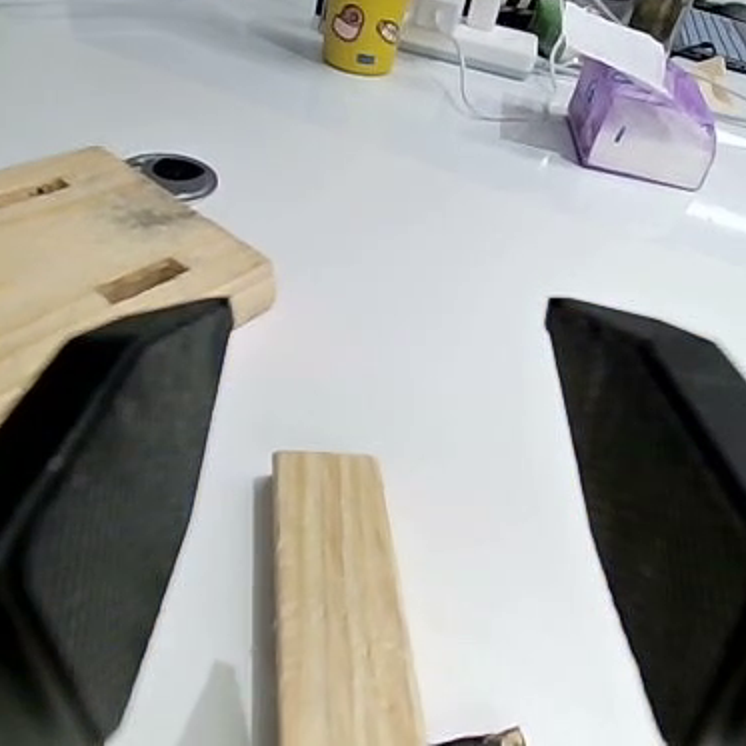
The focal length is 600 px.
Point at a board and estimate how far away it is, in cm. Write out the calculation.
Position in the image: (347, 671)
Edges: (276, 601), (400, 597)
Size in the image = sqrt((400 - 276)^2 + (601 - 597)^2) = 124 px
Physical size ≈ 3.4 cm
Depth = focal length * physical size / size in the image = 600 * 3.4 / 124 = 16.5 cm
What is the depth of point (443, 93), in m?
0.565
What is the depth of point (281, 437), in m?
0.229
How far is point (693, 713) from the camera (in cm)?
6.3
